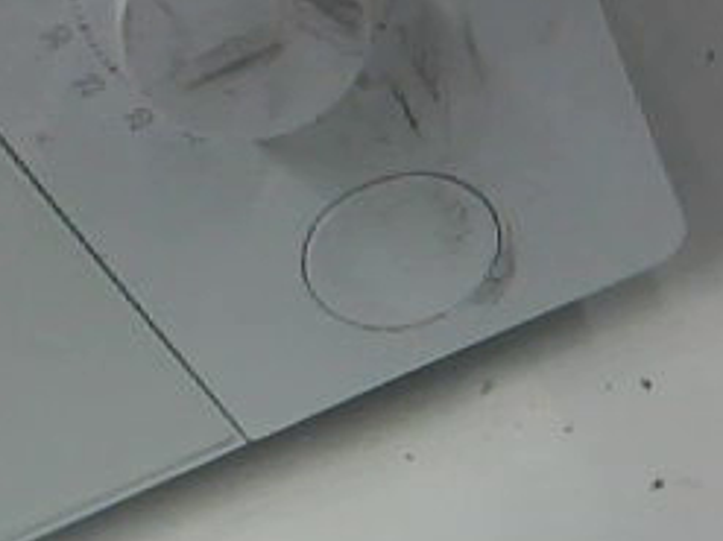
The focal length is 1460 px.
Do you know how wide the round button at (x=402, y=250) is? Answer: About 3.5 cm.
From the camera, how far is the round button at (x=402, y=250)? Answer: 25.9 cm or so.
